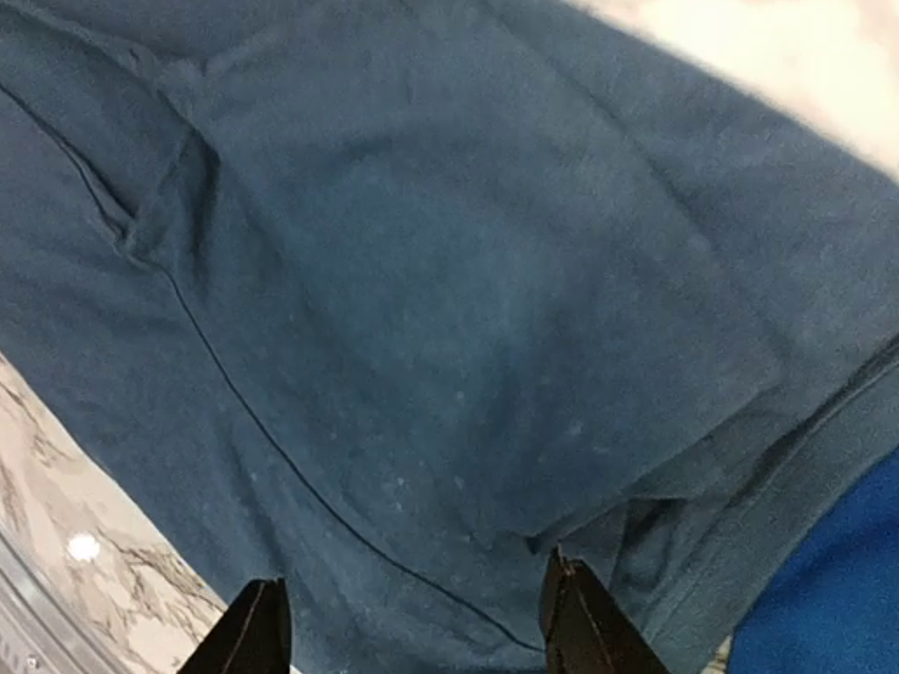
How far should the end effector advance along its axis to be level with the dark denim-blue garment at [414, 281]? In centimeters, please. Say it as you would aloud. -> Ten centimetres.
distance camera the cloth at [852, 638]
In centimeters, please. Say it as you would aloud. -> Twelve centimetres.
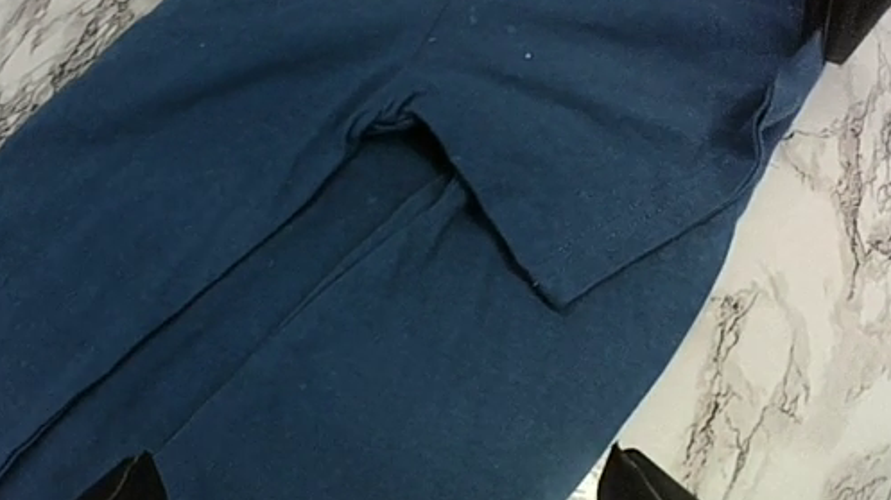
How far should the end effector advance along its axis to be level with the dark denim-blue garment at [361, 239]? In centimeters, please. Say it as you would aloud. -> Twelve centimetres.
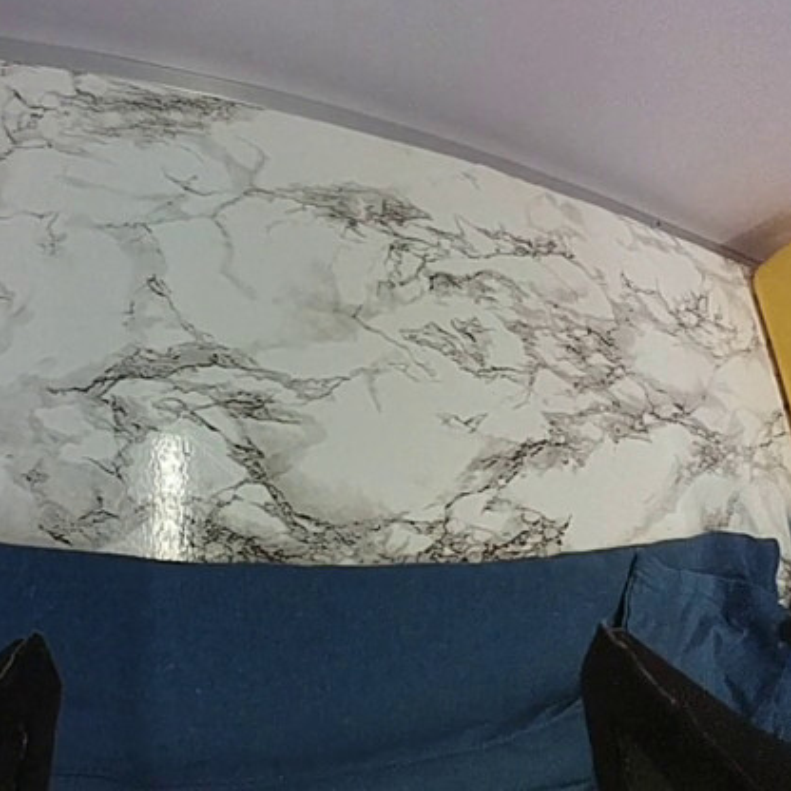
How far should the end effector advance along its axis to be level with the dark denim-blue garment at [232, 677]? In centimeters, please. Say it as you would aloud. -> Eleven centimetres.
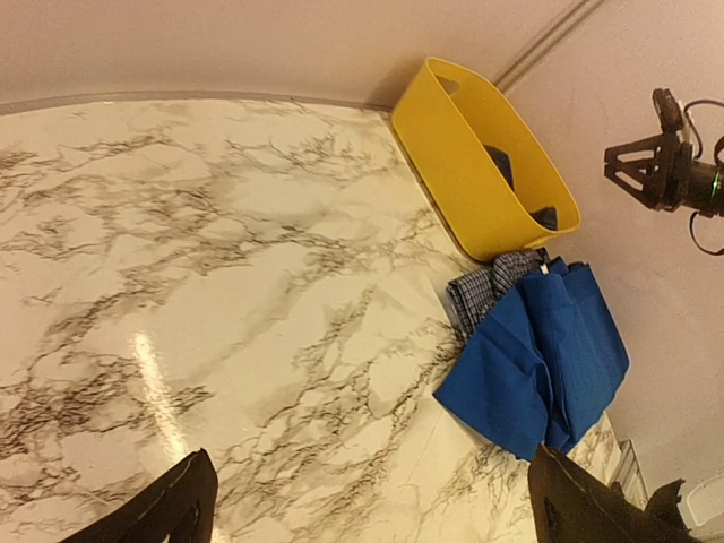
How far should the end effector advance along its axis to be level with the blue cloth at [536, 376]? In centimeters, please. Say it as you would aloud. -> Twenty-four centimetres.
